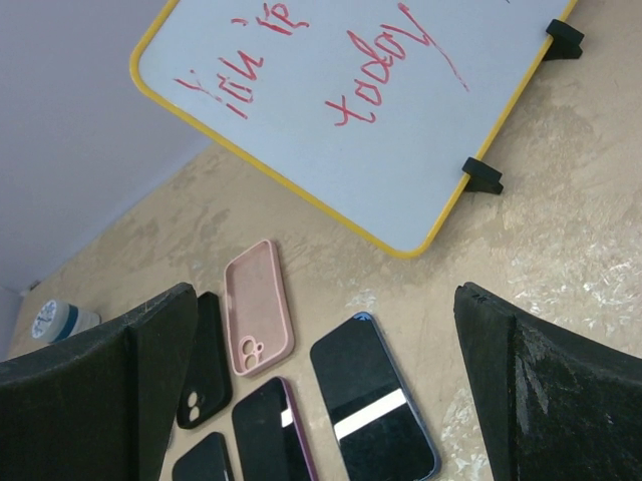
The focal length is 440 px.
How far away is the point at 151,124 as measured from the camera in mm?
731

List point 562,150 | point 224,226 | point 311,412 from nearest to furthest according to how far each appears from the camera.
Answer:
1. point 562,150
2. point 311,412
3. point 224,226

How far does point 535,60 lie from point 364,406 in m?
0.332

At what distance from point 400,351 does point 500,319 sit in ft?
0.857

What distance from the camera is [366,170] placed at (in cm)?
35.6

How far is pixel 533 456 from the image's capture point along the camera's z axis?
0.092 metres

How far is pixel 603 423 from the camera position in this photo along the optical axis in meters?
0.068

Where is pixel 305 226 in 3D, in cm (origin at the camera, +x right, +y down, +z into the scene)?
(-1.7, -1.5, 49.9)

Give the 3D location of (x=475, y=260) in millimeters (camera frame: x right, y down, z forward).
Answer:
(128, 16, 357)

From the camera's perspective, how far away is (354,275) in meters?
0.425

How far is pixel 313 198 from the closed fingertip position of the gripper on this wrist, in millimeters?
207

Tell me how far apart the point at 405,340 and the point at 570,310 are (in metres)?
0.126

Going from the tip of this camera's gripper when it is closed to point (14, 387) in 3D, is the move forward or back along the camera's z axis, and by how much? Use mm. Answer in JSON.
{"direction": "back", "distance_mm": 85}

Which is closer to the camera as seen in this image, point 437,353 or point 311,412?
point 437,353

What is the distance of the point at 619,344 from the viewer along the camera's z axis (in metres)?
0.272

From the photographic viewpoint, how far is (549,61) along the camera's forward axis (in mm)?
401

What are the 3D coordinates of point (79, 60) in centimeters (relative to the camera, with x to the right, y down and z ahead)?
(-34.8, -26.0, 63.5)

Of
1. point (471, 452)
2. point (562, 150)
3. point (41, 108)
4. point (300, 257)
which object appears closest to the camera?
point (471, 452)

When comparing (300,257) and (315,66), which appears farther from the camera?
(300,257)

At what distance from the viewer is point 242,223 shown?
0.577m

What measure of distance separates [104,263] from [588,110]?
746 mm

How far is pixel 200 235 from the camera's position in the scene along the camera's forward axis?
24.59 inches

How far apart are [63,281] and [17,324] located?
0.550 ft

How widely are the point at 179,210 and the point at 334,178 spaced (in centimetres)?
41.5

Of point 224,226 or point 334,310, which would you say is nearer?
point 334,310

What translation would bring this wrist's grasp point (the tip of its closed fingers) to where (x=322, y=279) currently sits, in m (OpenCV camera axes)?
(0.000, 0.022, 0.298)

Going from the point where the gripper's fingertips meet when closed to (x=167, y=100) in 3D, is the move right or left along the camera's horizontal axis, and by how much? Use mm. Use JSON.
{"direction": "left", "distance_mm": 119}
